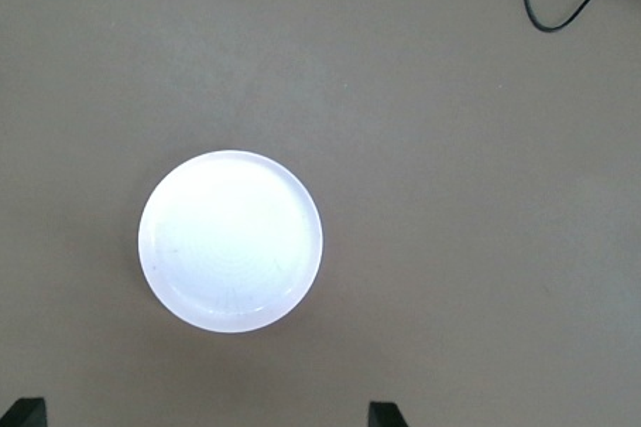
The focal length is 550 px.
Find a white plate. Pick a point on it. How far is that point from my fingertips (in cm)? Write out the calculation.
Where the fingertips would meet: at (213, 415), depth ≈ 16.4 cm
White plate: at (232, 241), depth ≈ 56.5 cm
Ahead = object depth - fingertip depth = 56.5 - 16.4 = 40.1 cm
Right of the fingertips ≈ -0.7 cm
Down from the fingertips ≈ -3.4 cm
Straight-line distance = sqrt(ahead^2 + right^2 + down^2) = sqrt(40.1^2 + (-0.7)^2 + (-3.4)^2) = 40.2 cm
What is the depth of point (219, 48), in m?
0.549
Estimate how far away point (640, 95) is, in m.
0.563
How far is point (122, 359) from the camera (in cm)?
57.9
